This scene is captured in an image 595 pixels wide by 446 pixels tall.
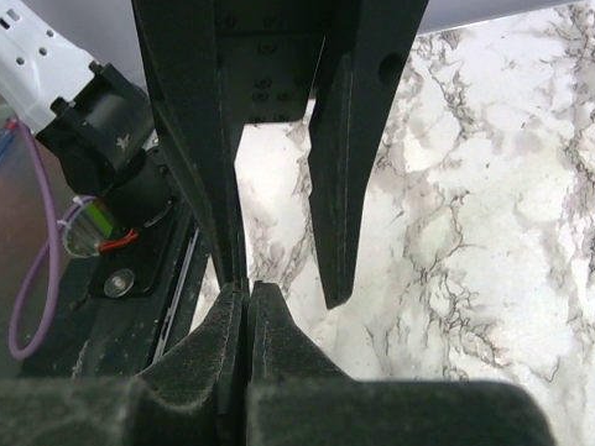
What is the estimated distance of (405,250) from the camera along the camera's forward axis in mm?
374

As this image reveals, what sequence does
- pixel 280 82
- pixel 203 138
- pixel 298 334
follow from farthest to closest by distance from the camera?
pixel 280 82 > pixel 203 138 > pixel 298 334

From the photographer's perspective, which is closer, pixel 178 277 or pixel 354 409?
pixel 354 409

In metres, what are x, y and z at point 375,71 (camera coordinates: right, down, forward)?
(0.022, -0.043, 0.140)

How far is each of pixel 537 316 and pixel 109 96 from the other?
349 millimetres

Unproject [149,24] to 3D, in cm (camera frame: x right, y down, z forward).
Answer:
(-3.7, -5.0, 11.9)

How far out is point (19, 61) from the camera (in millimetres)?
342

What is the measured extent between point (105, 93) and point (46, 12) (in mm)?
369

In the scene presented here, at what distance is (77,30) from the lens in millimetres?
657

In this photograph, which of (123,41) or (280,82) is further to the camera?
(123,41)

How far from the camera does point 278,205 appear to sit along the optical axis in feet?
1.458

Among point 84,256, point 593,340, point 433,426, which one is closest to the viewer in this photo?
point 433,426

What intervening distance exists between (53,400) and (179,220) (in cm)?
44.8

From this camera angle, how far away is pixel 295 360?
0.279 ft

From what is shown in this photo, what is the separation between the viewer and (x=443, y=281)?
0.348m

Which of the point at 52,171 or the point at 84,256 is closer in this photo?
the point at 84,256

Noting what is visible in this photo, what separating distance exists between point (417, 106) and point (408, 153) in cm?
6.5

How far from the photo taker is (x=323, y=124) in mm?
164

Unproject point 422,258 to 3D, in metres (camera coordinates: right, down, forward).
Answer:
(0.093, 0.027, 0.364)

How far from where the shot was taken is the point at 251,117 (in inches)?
7.59

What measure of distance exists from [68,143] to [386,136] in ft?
0.915

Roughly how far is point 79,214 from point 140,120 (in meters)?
0.171

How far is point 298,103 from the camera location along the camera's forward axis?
18.8 centimetres
